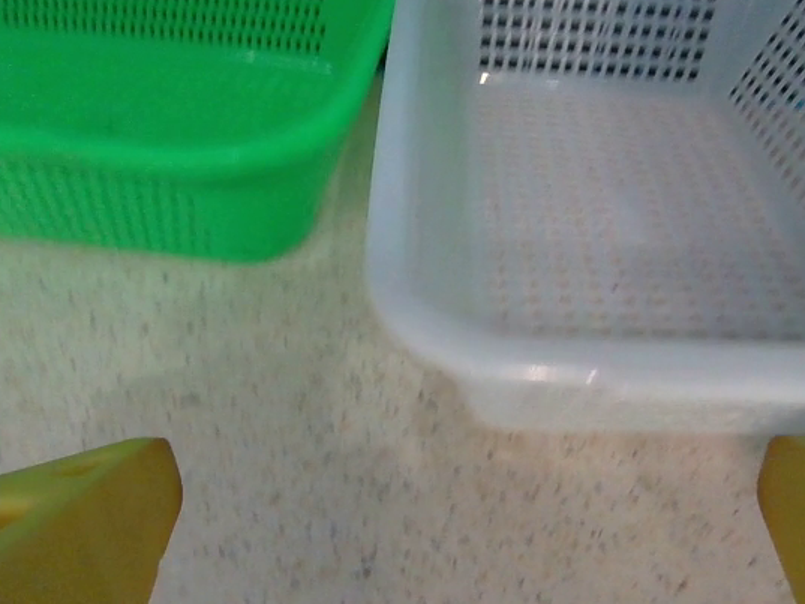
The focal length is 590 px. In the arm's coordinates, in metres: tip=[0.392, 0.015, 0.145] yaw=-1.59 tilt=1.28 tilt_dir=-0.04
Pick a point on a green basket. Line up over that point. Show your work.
Green basket: at (179, 53)
Going straight down, the gripper lands: below the picture
Offset right in the picture ~ -0.201 m
Offset up in the picture ~ 0.367 m
Picture right, in the arm's axes = (cos(yaw), sin(yaw)) = (cos(-1.59), sin(-1.59)) = (-0.019, -1.000)
Picture up, in the arm's axes = (-sin(yaw), cos(yaw)) = (1.000, -0.019)
Move = offset right * picture right + offset up * picture up = -0.201 * (-0.019, -1.000) + 0.367 * (1.000, -0.019) = (0.371, 0.194) m
New position = tip + move = (0.392, 0.015) + (0.371, 0.194) = (0.763, 0.209) m
Length of the move = sqrt(0.371**2 + 0.194**2) = 0.419 m
Lined up before moving (within 0.02 m)? 0.419 >= 0.02, so no
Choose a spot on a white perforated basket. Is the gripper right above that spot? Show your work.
White perforated basket: at (655, 191)
Going straight down, the gripper lands: below the picture
Offset right in the picture ~ 0.127 m
Offset up in the picture ~ 0.243 m
Picture right, in the arm's axes = (cos(yaw), sin(yaw)) = (cos(-1.59), sin(-1.59)) = (-0.019, -1.000)
Picture up, in the arm's axes = (-sin(yaw), cos(yaw)) = (1.000, -0.019)
Move = offset right * picture right + offset up * picture up = 0.127 * (-0.019, -1.000) + 0.243 * (1.000, -0.019) = (0.241, -0.132) m
New position = tip + move = (0.392, 0.015) + (0.241, -0.132) = (0.633, -0.117) m
Length of the move = sqrt(0.241**2 + (-0.132)**2) = 0.275 m
Lined up (within 0.02 m)? 0.275 >= 0.02, so no
